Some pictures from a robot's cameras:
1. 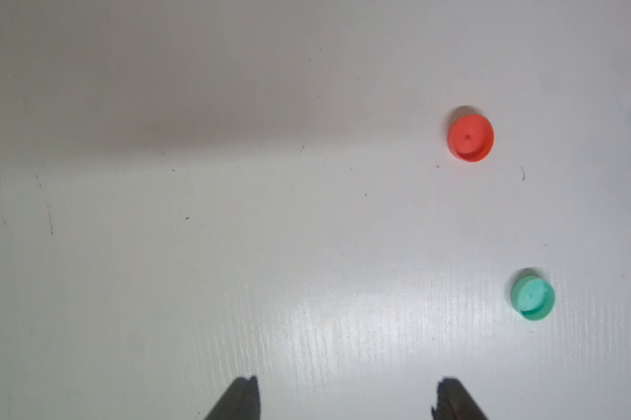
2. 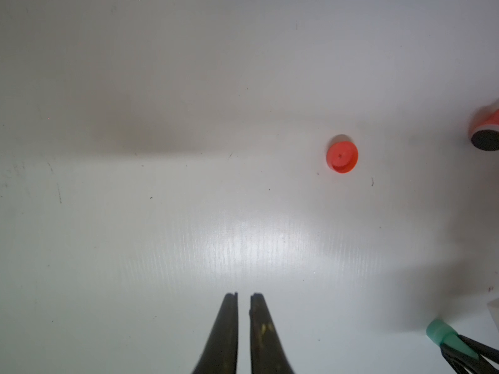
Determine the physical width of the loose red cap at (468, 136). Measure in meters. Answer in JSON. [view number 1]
{"answer_m": 0.03}

